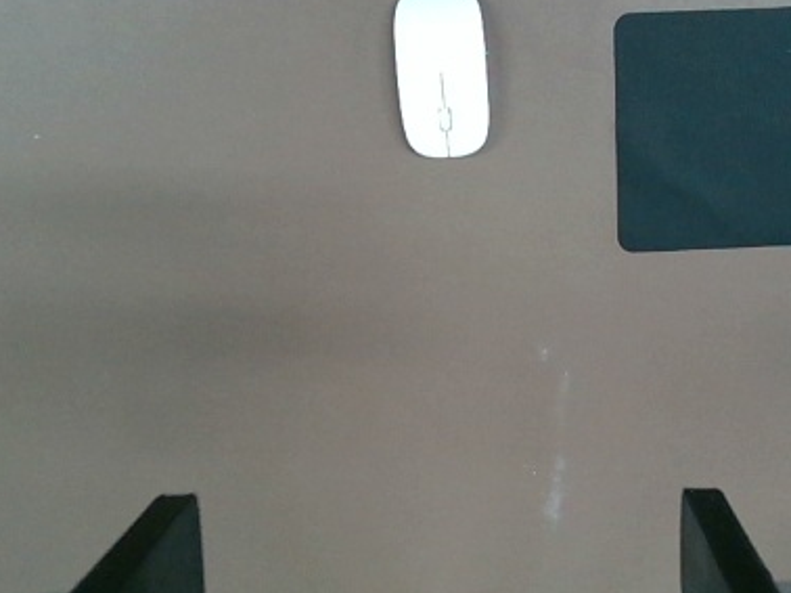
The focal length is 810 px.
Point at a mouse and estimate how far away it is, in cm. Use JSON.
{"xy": [436, 22], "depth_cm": 52.5}
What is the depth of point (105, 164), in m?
0.550
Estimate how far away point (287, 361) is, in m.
0.576
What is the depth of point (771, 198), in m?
0.560
